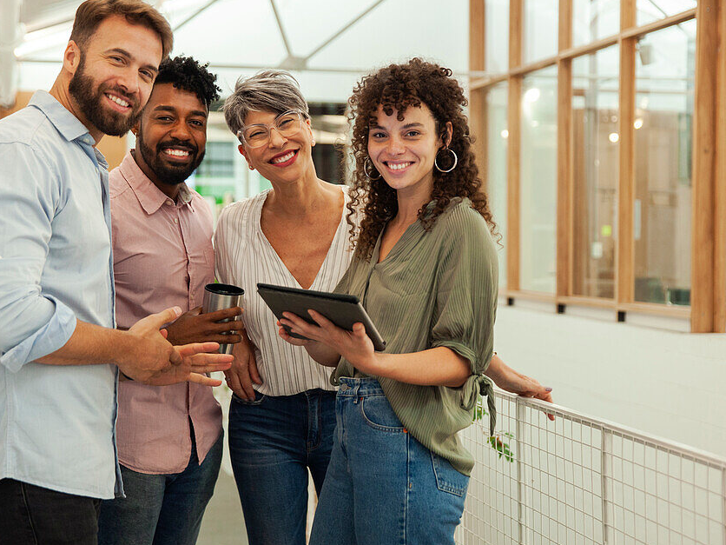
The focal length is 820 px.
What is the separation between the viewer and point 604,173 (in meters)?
6.75

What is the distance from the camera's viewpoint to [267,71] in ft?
6.82

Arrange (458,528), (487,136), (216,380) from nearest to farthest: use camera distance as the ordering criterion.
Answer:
(216,380), (458,528), (487,136)

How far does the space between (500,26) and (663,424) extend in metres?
4.76

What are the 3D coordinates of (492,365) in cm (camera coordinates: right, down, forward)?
(32, 23, 205)

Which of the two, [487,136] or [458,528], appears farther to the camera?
[487,136]

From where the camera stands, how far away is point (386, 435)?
1.59 meters

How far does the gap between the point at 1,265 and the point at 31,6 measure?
6.98 metres

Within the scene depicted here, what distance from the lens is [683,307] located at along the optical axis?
18.2ft

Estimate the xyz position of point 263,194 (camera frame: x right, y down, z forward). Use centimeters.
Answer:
(-27, -21, 222)

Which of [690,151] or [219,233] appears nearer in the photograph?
[219,233]

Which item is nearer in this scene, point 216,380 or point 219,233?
point 216,380

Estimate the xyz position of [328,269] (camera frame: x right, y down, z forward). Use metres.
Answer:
(-0.09, -0.01, 2.09)

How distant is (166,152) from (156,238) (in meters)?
0.22

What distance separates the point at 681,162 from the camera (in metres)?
5.76

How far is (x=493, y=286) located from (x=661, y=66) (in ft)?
16.5

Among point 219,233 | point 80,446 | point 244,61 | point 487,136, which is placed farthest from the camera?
point 244,61

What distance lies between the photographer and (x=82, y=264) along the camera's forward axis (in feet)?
5.09

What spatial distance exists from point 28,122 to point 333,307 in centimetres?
66

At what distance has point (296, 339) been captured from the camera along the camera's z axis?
1.80m

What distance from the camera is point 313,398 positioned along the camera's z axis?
2.08 m

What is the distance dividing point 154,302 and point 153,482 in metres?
0.42

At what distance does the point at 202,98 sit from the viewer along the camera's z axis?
6.91 ft
